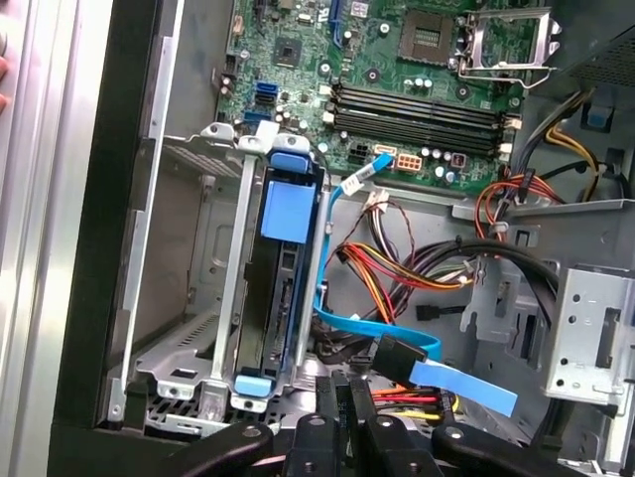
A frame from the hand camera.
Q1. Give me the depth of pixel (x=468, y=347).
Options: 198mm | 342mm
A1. 342mm

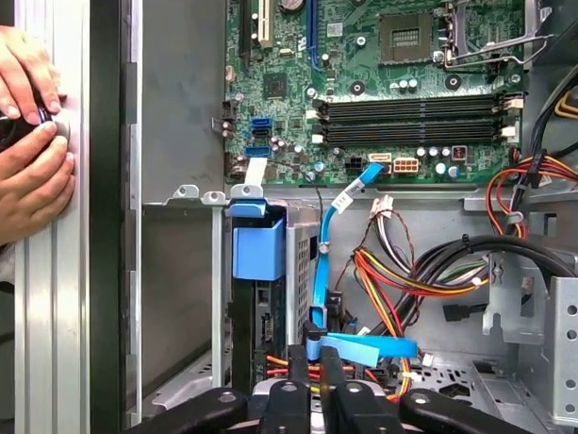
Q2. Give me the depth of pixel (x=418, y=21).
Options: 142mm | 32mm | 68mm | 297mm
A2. 297mm

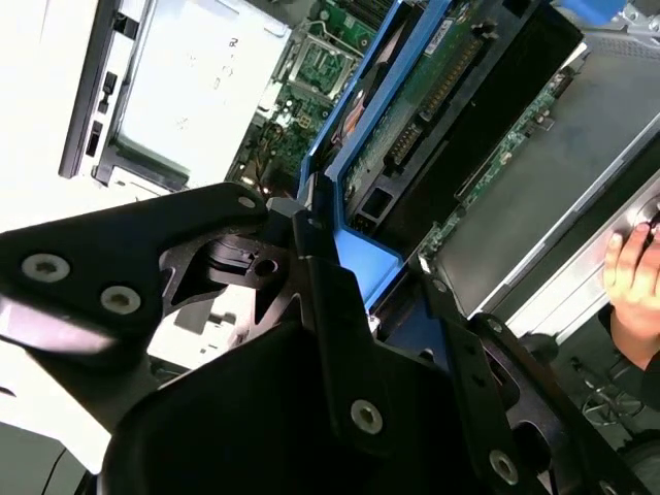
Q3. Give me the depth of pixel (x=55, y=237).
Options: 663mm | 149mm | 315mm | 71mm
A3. 71mm

